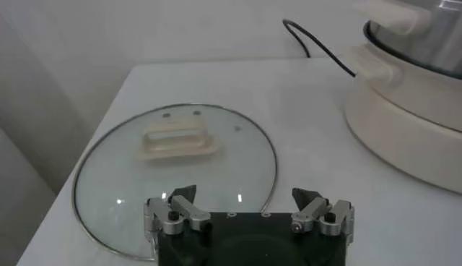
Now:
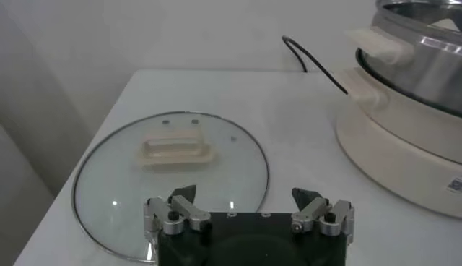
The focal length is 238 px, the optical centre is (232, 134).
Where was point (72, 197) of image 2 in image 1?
[73, 197]
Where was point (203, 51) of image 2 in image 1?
[201, 42]
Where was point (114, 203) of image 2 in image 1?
[118, 201]
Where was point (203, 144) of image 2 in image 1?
[207, 135]
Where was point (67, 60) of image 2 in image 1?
[63, 59]
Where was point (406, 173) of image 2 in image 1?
[425, 153]
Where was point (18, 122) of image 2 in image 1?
[19, 126]
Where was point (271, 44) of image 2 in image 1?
[271, 30]
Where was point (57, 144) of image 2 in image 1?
[60, 147]
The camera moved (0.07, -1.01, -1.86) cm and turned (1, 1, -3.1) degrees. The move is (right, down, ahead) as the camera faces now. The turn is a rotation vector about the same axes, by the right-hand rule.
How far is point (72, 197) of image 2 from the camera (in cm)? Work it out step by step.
Same point in image 1: (73, 197)
Lens distortion: small
Without the rotation = (73, 197) rotated by (-1, -1, 3.1) degrees = (63, 193)
Shift in x = 63 - 72 = -9 px, too small to triangulate
Depth ≈ 31.2 cm
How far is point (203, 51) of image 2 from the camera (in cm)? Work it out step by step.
Same point in image 1: (201, 42)
Lens distortion: small
Without the rotation = (201, 42) rotated by (-1, -1, 3.1) degrees = (202, 45)
Shift in y = 45 - 51 = -6 px, too small to triangulate
Depth ≈ 59.9 cm
